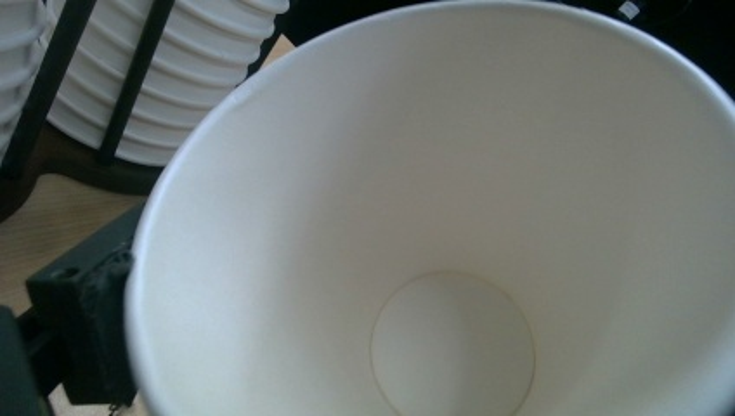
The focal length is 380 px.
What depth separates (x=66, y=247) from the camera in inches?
6.18

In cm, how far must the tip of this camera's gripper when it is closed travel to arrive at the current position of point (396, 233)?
1.9

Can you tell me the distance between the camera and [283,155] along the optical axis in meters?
0.098

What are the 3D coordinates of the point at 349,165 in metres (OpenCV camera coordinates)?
(-0.005, -0.012, 0.110)

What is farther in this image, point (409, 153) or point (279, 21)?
point (279, 21)

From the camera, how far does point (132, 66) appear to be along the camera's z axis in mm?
154

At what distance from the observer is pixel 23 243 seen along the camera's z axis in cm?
14.7

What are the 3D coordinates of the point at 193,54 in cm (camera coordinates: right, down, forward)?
(-7.7, -6.8, 16.6)

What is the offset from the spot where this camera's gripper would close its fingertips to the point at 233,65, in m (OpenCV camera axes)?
(-0.076, -0.072, 0.072)

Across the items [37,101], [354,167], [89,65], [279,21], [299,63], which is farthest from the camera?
[279,21]

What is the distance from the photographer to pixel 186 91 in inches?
6.98

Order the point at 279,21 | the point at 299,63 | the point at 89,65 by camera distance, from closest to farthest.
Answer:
the point at 299,63
the point at 89,65
the point at 279,21

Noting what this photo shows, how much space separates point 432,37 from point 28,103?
142mm

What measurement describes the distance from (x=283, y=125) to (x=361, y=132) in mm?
22

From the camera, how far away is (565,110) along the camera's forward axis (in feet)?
0.299

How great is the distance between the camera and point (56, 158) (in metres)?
0.170

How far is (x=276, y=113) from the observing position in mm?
93

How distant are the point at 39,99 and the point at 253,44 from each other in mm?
90

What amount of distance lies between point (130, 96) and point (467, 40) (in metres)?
0.146

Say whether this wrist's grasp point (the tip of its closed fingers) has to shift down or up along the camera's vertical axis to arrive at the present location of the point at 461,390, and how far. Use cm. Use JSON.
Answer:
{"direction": "down", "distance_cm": 6.1}

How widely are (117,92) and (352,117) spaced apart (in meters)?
0.127

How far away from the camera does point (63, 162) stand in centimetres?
17.2

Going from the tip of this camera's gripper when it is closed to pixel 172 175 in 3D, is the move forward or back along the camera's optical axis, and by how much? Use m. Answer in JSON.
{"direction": "back", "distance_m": 0.036}

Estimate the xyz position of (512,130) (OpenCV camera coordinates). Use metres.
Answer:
(0.039, -0.021, 0.100)

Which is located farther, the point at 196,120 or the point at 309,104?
the point at 196,120

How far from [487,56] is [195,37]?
129 mm

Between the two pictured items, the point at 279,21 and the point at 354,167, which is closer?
the point at 354,167
